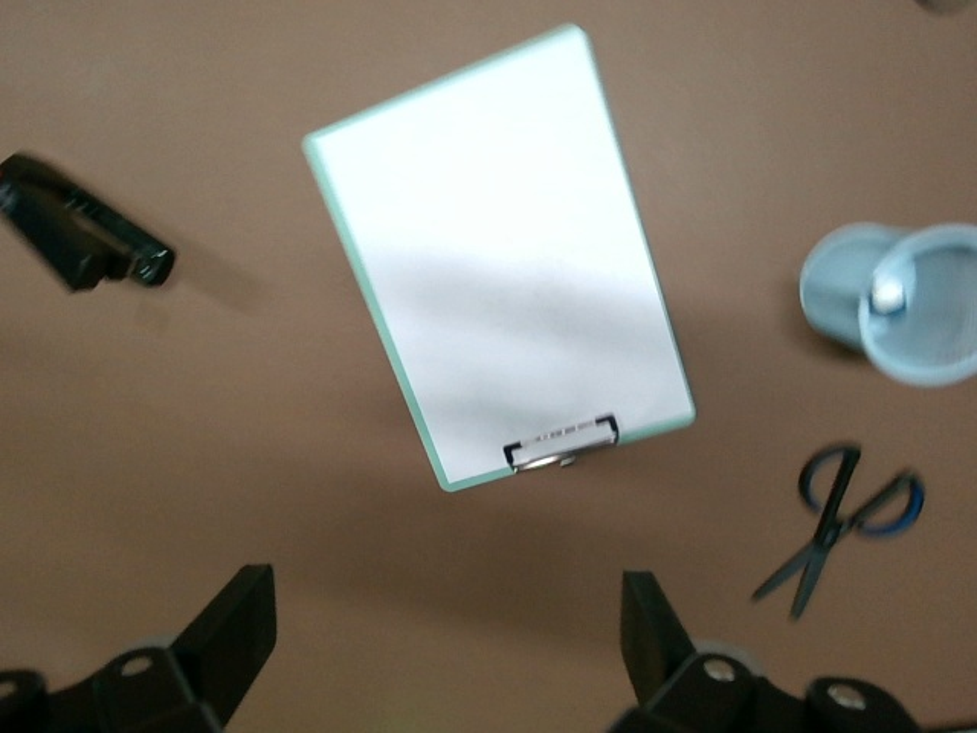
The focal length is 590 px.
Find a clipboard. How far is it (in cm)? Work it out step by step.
Pixel: (477, 191)
Edge pixels: (439, 79), (589, 448)
Size in the image = √((589 - 439)² + (448 - 79)²) = 398 px
Real size ≈ 30.7 cm
Depth = focal length × real size / size in the image = 590 × 30.7 / 398 = 45.5 cm
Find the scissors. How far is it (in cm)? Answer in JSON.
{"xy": [832, 527], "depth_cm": 48.7}
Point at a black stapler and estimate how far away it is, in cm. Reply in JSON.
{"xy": [86, 240], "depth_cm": 41.5}
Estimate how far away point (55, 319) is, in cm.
50.9
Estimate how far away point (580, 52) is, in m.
0.418
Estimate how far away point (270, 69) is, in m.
0.442
